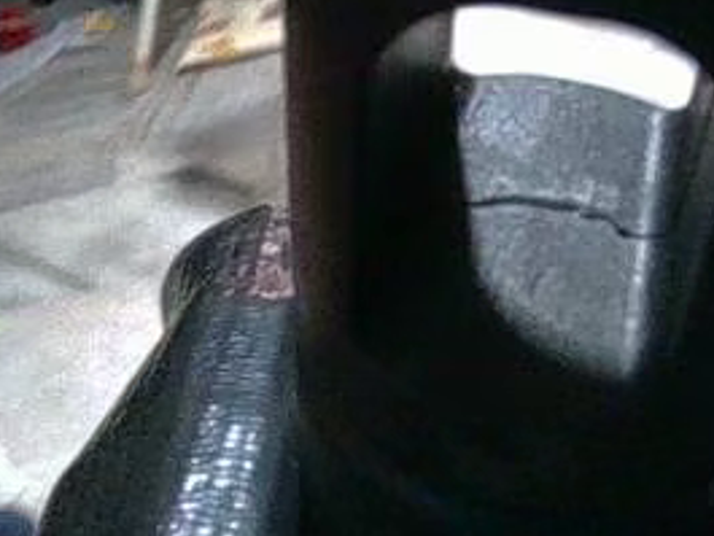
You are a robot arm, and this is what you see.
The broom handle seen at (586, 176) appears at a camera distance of 66 mm.
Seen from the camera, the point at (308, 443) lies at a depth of 63 mm.
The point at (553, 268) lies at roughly 62 mm from the camera.
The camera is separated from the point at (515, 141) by 67 mm.
